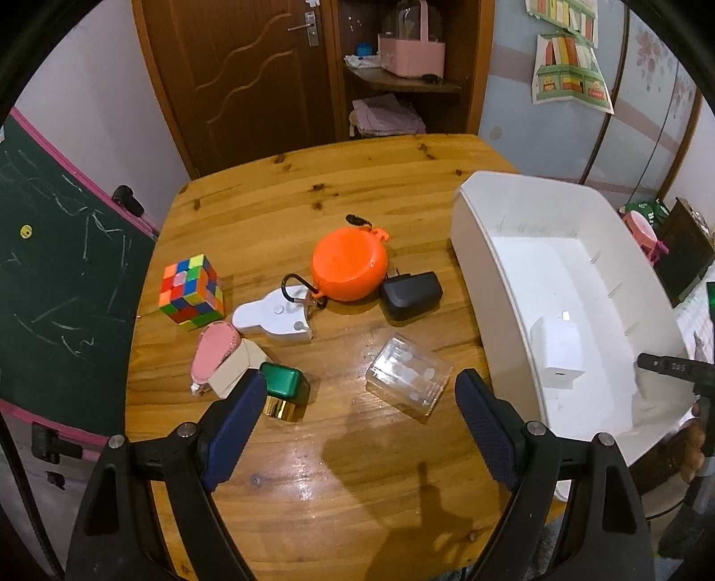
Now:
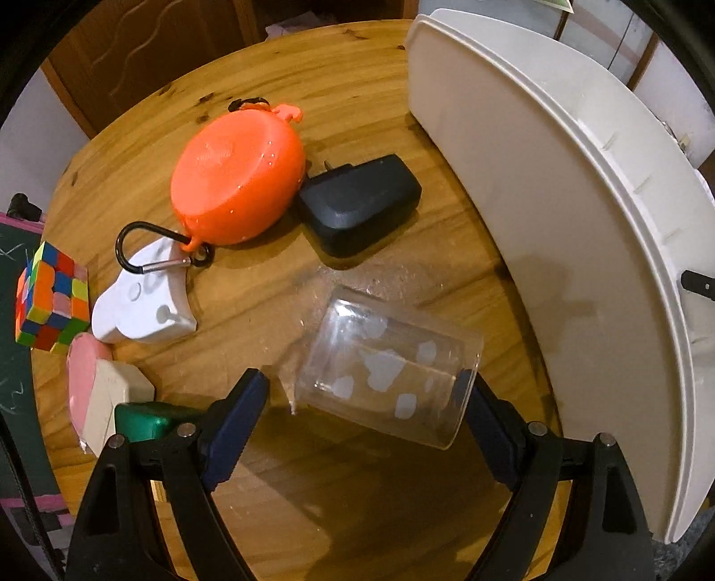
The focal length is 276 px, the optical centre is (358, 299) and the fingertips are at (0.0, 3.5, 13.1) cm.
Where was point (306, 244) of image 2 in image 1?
[380, 311]
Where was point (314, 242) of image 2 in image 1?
[384, 311]
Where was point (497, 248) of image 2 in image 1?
[478, 329]
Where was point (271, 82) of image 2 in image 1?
[366, 190]
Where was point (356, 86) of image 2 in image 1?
[421, 209]
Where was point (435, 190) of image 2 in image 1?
[452, 292]
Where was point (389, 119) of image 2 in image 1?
[437, 241]
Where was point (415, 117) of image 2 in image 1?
[452, 243]
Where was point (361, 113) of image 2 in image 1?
[421, 233]
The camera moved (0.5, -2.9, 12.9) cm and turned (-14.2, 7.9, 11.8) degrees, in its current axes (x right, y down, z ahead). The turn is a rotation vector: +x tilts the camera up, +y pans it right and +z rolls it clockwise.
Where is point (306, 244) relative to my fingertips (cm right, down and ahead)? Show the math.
In image 1: (380, 311)
Lens distortion: small
Corrected for the turn = (380, 311) rotated by (14.2, -7.9, -11.8) degrees = (337, 241)
Shift in x = 337 - 306 = 31 px
Pixels from centre = 337 - 358 = -21 px
Depth = (focal length · move right - pixels from centre · move ahead) / shift = (276 · 0.5 - (-21) · 12.9) / 31 = (138 - (-270.9)) / 31 = 408.9 / 31 = 13.2 cm
Right of the camera = (x - centre x) · depth / focal length = (306 - 358) · 13.2 / 276 = -2.5 cm
Down from the camera = (y - centre y) · depth / focal length = (244 - 299) · 13.2 / 276 = -2.6 cm
From the fingertips = (right, down, depth) - fingertips = (-2.5, -2.6, 13.2) - (0.0, 3.5, 13.1) = (-2.5, -6.1, 0.1) cm
Would the fingertips close on that exact spot? no
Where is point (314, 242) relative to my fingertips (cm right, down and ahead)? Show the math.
In image 1: (384, 311)
Lens distortion: small
Corrected for the turn = (384, 311) rotated by (14.2, -7.9, -11.8) degrees = (341, 240)
Shift in x = 341 - 314 = 27 px
Pixels from centre = 341 - 358 = -17 px
Depth = (focal length · move right - pixels from centre · move ahead) / shift = (276 · 0.5 - (-17) · 12.9) / 27 = (138 - (-219.3)) / 27 = 357.3 / 27 = 13.2 cm
Right of the camera = (x - centre x) · depth / focal length = (314 - 358) · 13.2 / 276 = -2.1 cm
Down from the camera = (y - centre y) · depth / focal length = (242 - 299) · 13.2 / 276 = -2.7 cm
From the fingertips = (right, down, depth) - fingertips = (-2.1, -2.7, 13.2) - (0.0, 3.5, 13.1) = (-2.1, -6.2, 0.1) cm
Would the fingertips close on that exact spot? no
